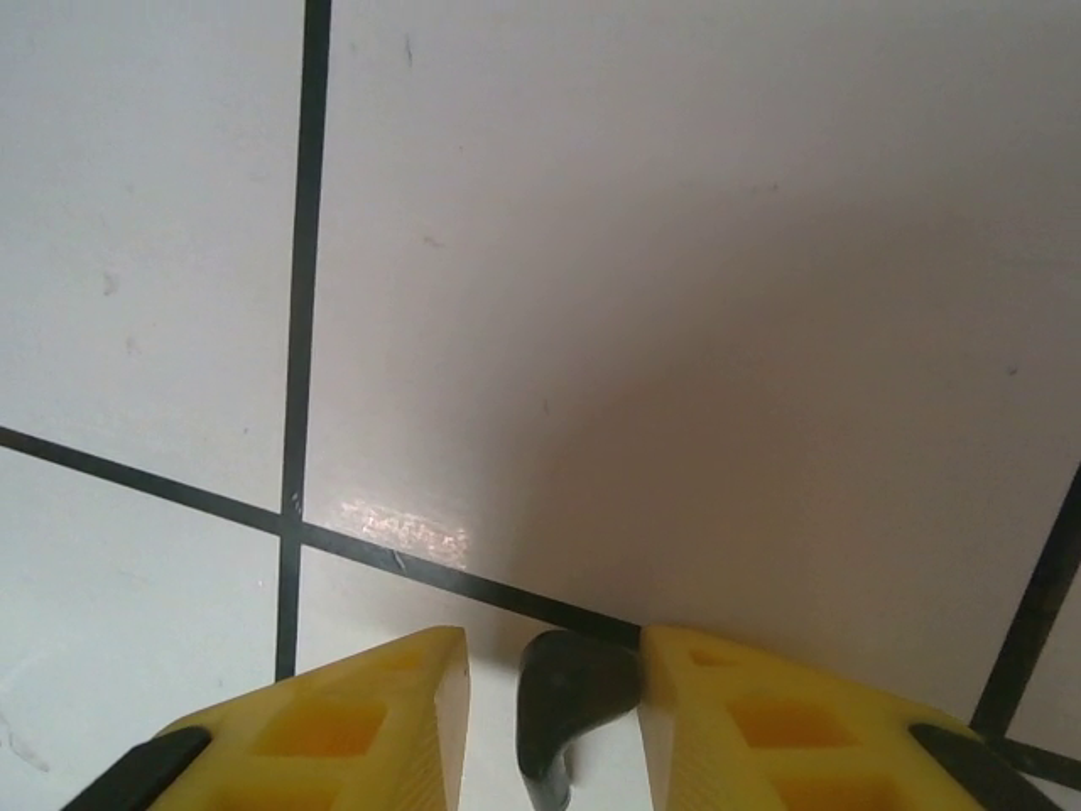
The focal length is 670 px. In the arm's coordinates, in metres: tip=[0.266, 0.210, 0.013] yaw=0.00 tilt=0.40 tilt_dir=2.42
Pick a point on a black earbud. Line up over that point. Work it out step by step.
Black earbud: at (578, 678)
Where the gripper would land: (554, 658)
Offset right in the image ≈ 0.005 m
Offset up in the image ≈ 0.002 m
Image right, in the arm's axes = (cos(yaw), sin(yaw)) = (cos(0.00), sin(0.00)) = (1.000, 0.000)
Image up, in the arm's axes = (-sin(yaw), cos(yaw)) = (0.000, 1.000)
Move = offset right · image right + offset up · image up = 0.005 · (1.000, 0.000) + 0.002 · (0.000, 1.000) = (0.005, 0.002) m
Goal = tip + move = (0.266, 0.210) + (0.005, 0.002) = (0.271, 0.212) m
Length of the move = √(0.005² + 0.002²) = 0.005 m
Lined up already (within 0.02 m)? 0.005 < 0.02, so yes
